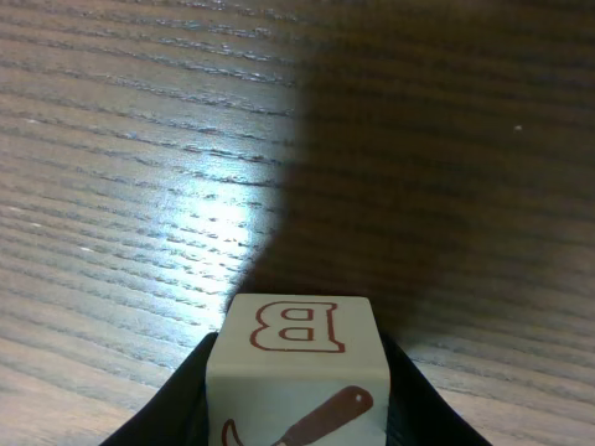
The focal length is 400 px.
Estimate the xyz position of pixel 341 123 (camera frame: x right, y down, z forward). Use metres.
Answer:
(0.008, -0.019, 0.077)

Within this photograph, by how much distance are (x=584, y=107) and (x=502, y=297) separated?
0.131 feet

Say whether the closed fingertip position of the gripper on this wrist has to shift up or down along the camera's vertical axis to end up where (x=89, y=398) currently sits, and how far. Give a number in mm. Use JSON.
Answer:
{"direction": "down", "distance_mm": 17}

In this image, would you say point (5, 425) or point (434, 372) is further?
point (5, 425)

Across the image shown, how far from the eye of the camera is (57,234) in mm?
96

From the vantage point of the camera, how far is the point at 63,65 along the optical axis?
0.080 metres

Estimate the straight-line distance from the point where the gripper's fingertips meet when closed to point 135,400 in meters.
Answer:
0.052

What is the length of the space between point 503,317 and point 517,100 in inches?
1.79

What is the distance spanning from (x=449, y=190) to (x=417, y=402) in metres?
0.039

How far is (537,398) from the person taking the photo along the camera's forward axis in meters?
0.094

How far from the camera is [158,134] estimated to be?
8.2 centimetres

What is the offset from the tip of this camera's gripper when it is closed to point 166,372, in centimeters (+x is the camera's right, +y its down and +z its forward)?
(-3.4, 0.6, 1.3)

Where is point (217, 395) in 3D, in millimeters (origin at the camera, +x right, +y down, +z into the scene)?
(-14, 30, 69)

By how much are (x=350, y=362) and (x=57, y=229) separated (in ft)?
0.246

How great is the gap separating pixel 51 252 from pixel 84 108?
0.126ft

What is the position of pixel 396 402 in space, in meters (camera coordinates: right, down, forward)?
(0.016, 0.029, 0.066)

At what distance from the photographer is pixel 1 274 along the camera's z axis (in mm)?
104

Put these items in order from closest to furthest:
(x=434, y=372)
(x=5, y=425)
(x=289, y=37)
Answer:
(x=289, y=37)
(x=434, y=372)
(x=5, y=425)

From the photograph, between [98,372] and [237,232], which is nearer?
[237,232]

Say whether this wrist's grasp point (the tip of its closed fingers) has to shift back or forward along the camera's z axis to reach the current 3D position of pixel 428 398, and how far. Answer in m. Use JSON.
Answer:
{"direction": "back", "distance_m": 0.030}

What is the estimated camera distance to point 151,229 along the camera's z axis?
0.300 feet

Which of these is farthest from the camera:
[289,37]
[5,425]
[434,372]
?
[5,425]

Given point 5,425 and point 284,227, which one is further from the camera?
point 5,425

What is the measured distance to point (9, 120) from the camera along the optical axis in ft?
0.282

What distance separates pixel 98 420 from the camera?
121 mm

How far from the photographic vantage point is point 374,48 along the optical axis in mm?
71

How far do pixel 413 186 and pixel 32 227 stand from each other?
89mm
